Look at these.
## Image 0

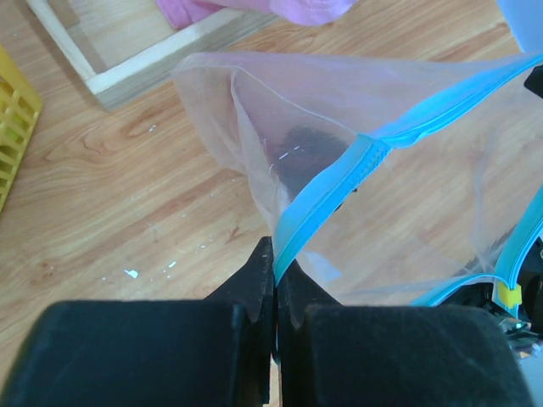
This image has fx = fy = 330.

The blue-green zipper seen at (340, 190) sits 10.5 cm from the camera.
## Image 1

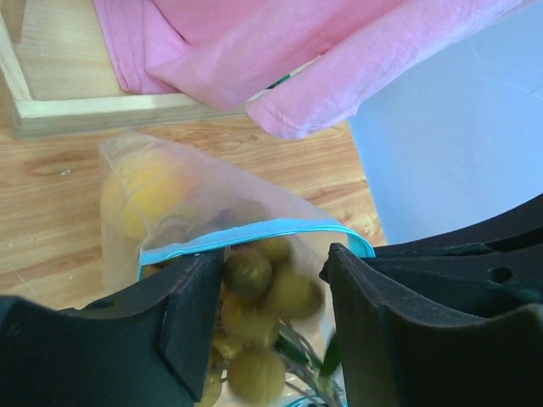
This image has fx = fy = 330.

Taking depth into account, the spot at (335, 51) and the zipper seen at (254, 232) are 16.5 cm apart.
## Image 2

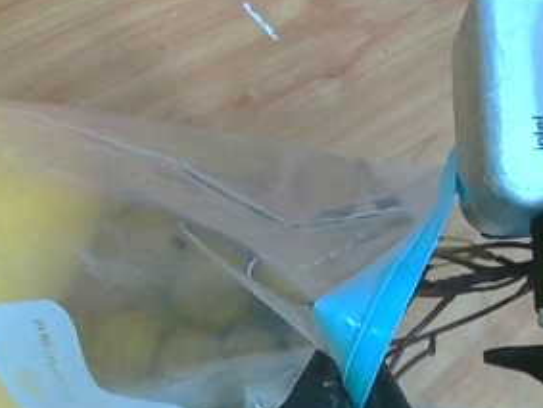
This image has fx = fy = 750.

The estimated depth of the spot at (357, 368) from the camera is 11.3 cm.
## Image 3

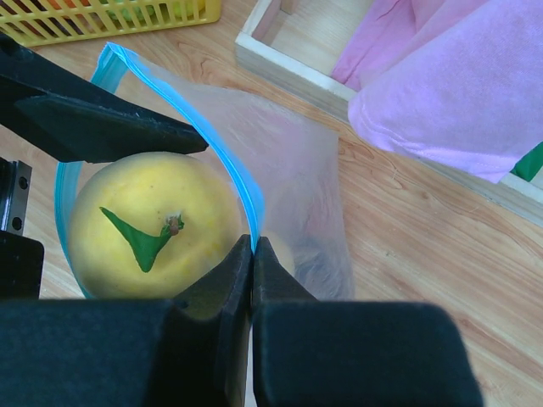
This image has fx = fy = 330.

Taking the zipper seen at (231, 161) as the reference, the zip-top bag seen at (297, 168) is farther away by 26.7 cm.
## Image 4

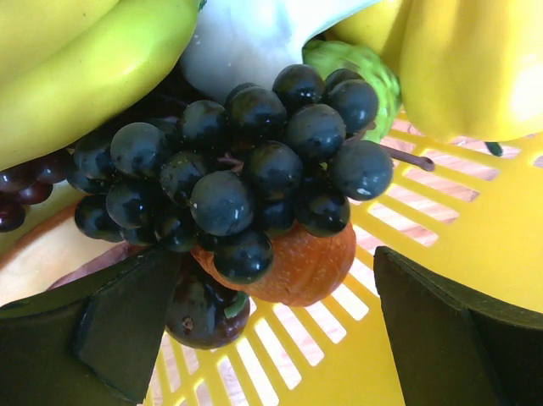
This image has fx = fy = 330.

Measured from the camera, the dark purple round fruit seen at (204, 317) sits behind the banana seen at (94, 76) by 7.0 cm.
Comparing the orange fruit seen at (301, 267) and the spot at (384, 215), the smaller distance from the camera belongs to the orange fruit seen at (301, 267).
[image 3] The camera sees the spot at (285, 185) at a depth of 39.8 cm.
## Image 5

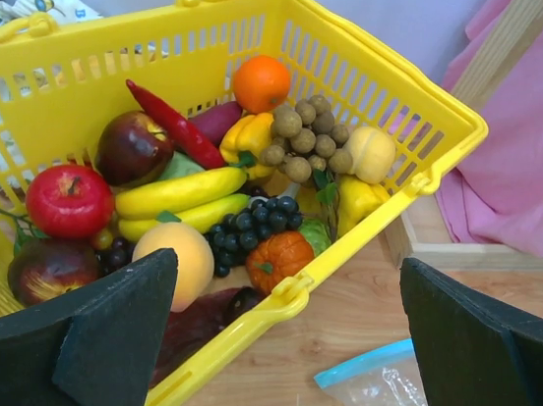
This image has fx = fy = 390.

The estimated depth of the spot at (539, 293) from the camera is 56.8 cm.
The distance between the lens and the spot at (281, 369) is 42.9 cm.
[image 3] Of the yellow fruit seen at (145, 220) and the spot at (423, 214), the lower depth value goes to the yellow fruit seen at (145, 220).
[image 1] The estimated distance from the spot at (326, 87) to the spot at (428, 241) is 13.4 cm.
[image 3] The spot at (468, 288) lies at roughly 40.2 cm from the camera.
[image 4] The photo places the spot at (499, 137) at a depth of 13.9 cm.
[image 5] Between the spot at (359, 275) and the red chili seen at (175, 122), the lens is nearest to the red chili seen at (175, 122).
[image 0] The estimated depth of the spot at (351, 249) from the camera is 41.1 cm.
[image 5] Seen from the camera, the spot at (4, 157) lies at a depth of 36.8 cm.
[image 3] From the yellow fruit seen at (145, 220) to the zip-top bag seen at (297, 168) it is 29.5 cm.
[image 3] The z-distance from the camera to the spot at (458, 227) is 41.1 cm.
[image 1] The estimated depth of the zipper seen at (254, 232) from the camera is 13.2 cm.
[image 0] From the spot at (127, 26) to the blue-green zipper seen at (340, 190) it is 36.9 cm.
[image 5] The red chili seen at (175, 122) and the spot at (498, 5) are 49.4 cm apart.
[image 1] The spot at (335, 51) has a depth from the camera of 23.4 cm.
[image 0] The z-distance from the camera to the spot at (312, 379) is 3.4 cm.
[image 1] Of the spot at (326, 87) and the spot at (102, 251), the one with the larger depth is the spot at (102, 251).
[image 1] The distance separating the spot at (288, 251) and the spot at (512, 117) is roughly 56.2 cm.
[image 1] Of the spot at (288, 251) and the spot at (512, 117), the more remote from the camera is the spot at (512, 117).
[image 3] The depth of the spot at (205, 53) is 42.0 cm.
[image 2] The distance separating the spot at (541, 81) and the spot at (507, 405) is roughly 35.8 cm.
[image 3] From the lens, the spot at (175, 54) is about 41.7 cm away.
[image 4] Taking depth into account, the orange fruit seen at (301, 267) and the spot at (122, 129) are 7.8 cm apart.
